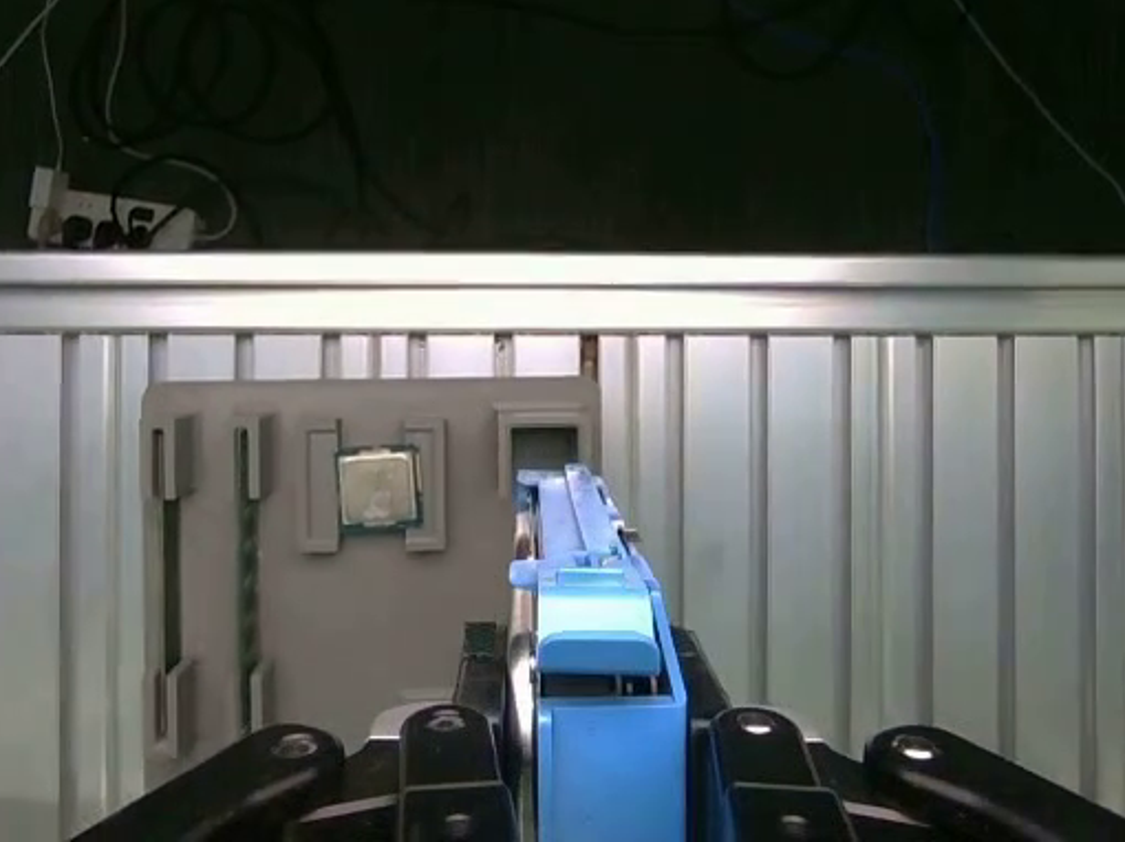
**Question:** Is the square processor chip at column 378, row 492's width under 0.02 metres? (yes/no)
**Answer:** No

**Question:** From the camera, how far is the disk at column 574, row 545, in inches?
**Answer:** 6.8 inches

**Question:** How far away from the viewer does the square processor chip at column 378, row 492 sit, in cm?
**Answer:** 38.1 centimetres

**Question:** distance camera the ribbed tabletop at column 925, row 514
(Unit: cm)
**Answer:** 41.0 centimetres

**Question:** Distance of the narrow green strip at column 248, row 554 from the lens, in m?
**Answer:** 0.382 metres

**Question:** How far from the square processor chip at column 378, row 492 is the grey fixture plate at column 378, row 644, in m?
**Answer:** 0.072 metres

